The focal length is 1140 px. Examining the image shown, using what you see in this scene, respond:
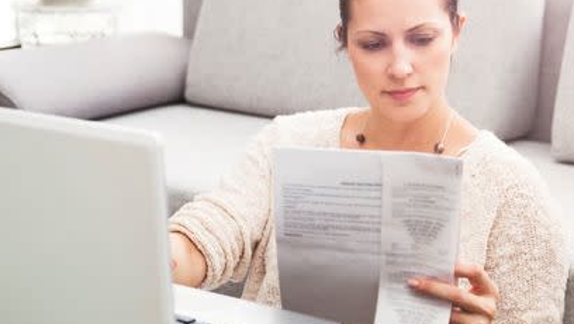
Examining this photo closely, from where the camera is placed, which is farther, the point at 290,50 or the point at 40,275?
the point at 290,50

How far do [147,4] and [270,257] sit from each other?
215cm

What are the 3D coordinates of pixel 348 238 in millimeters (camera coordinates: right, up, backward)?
(61, -77, -1144)

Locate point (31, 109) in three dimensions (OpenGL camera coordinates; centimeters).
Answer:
(-50, 10, -226)

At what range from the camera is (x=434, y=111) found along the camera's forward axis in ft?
4.56

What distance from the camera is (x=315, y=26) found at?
2.46 m

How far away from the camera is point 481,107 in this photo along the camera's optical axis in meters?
2.19

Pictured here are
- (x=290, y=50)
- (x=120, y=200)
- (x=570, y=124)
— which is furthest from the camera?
(x=290, y=50)

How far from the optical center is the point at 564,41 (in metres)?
2.31

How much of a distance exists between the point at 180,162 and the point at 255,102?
0.49 metres

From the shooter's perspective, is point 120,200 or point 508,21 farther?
point 508,21

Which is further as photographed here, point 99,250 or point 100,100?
point 100,100

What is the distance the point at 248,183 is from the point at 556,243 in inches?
15.5

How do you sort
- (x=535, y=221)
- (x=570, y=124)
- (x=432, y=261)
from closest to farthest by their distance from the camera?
(x=432, y=261), (x=535, y=221), (x=570, y=124)

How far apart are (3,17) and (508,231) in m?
2.74

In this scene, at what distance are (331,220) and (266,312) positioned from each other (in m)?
0.11

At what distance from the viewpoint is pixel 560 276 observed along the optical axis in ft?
4.37

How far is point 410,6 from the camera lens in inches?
52.6

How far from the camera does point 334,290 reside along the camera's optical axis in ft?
3.93

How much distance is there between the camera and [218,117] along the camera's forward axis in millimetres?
2546

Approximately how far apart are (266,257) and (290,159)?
340mm

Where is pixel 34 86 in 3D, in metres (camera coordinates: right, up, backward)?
(-0.50, 0.15, -2.31)

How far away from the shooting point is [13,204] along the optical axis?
92cm
